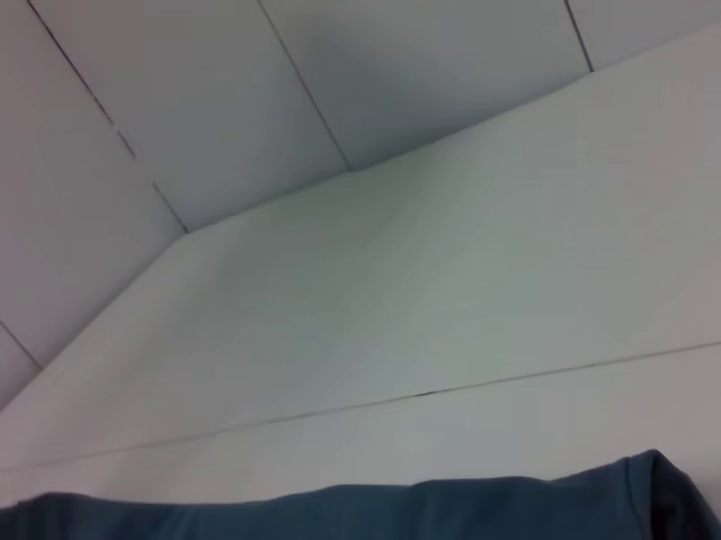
Tell me if the shirt at (339, 512) is beyond 20 cm from the camera. Return a boolean.
true
how far away is point (33, 374) from the camera in this shot
101.4 cm
Which one is closer up, point (358, 485) or point (703, 26)?
point (358, 485)
Point (179, 82) or point (305, 399), farther from camera?
point (179, 82)
